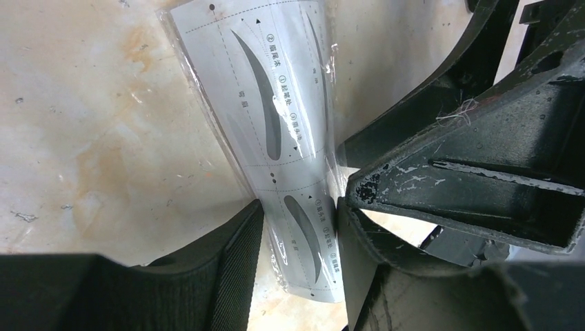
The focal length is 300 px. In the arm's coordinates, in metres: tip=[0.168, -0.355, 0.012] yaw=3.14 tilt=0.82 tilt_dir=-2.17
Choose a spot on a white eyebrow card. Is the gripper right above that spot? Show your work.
White eyebrow card: pixel (276, 103)
Going straight down, the gripper lands at: (297, 204)
Error right in the picture ≈ -0.017 m
Error up in the picture ≈ 0.050 m
Picture right, in the arm's axes = (cos(yaw), sin(yaw)) = (cos(3.14), sin(3.14)) = (-1.000, 0.002)
Picture up, in the arm's axes = (-sin(yaw), cos(yaw)) = (-0.002, -1.000)
Move = error right × picture right + error up × picture up = -0.017 × (-1.000, 0.002) + 0.050 × (-0.002, -1.000) = (0.017, -0.050) m
New position = tip + move = (0.168, -0.355) + (0.017, -0.050) = (0.185, -0.405) m
Length of the move = √(0.017² + (-0.050)²) = 0.053 m
Lined up (within 0.02 m)? 0.053 ≥ 0.02, so no
